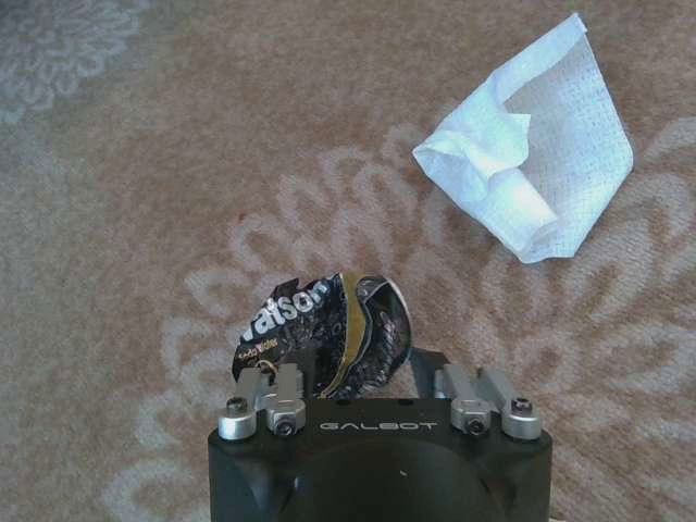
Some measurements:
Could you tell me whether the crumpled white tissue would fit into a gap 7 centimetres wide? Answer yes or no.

No.

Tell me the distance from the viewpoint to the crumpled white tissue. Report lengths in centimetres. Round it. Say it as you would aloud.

Twenty-five centimetres.

